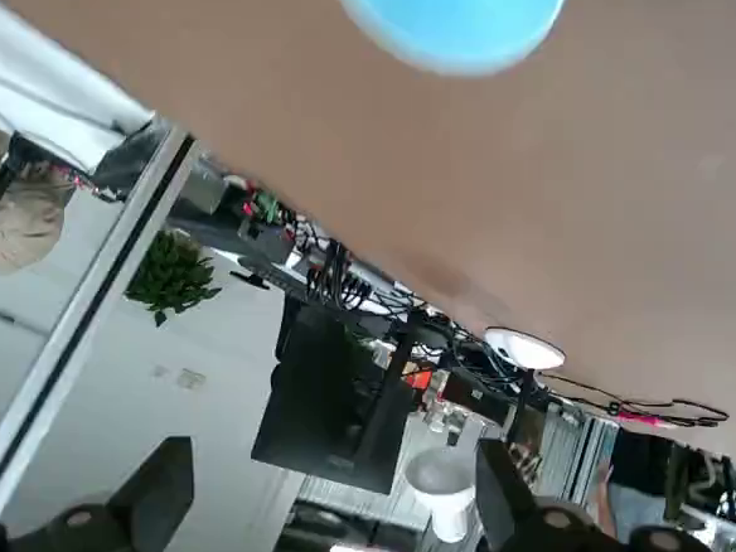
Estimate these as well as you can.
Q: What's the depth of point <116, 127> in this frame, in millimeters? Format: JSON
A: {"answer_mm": 741}
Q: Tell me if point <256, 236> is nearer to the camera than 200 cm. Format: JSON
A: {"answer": true}
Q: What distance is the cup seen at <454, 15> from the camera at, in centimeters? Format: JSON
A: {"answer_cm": 22.4}
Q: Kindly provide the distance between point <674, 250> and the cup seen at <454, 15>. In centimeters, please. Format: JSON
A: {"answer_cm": 29.3}
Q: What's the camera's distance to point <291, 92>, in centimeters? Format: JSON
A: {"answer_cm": 41.8}
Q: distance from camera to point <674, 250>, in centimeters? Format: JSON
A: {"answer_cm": 40.1}
